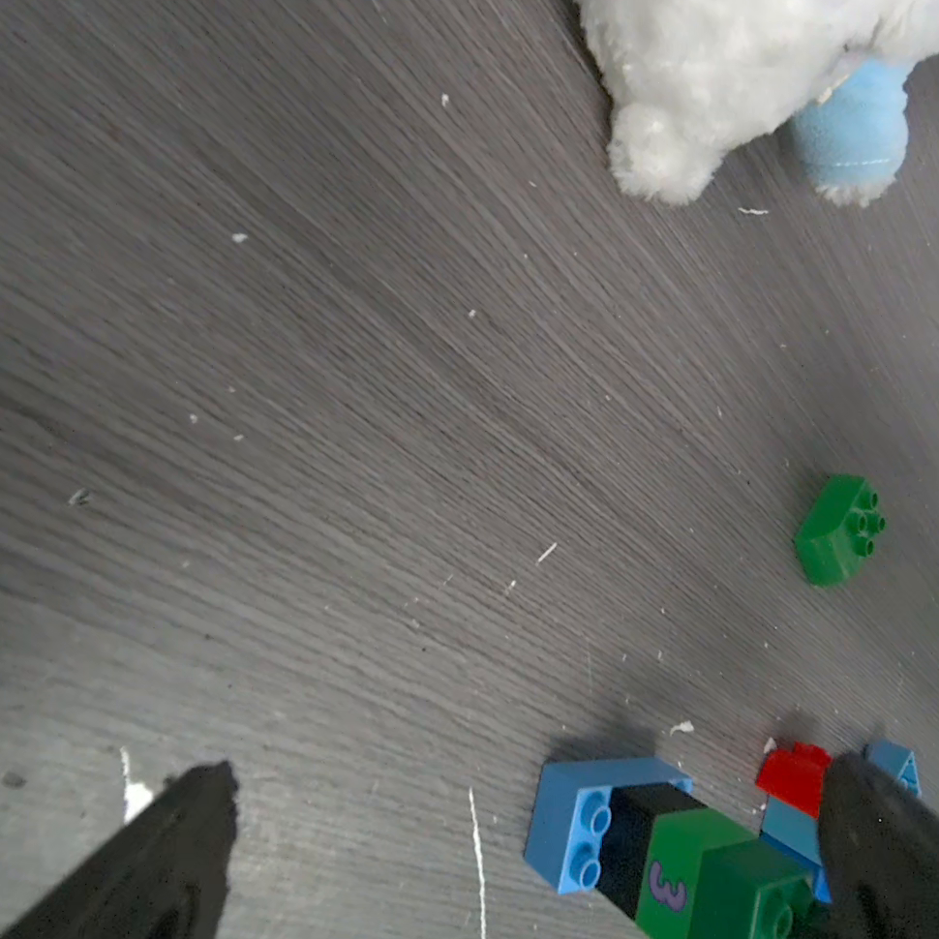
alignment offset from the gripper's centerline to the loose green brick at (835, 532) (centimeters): right 15.4 and down 9.4
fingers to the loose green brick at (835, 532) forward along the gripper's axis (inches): 7.9
